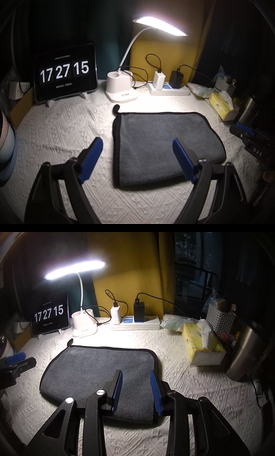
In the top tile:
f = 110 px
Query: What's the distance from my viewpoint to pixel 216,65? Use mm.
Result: Approximately 452 mm.
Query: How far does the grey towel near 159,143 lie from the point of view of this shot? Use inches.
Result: Roughly 9.3 in.
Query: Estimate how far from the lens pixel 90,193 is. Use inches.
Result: Depth: 5.4 in.
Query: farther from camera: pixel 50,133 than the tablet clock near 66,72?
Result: No.
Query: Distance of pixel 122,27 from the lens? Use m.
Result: Around 0.298 m.
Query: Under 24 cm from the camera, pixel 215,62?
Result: No.
